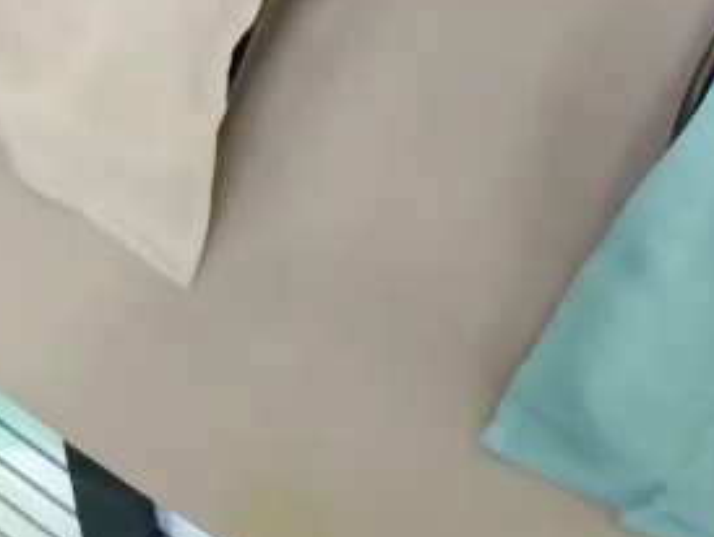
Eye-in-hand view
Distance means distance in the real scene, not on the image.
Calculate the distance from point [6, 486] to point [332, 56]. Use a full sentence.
A string stretched from point [6, 486] to point [332, 56] would measure 457 mm.
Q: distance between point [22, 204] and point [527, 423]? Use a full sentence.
From point [22, 204] to point [527, 423] it is 268 mm.
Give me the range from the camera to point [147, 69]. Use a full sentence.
The z-distance from the camera to point [147, 69] is 406 mm.
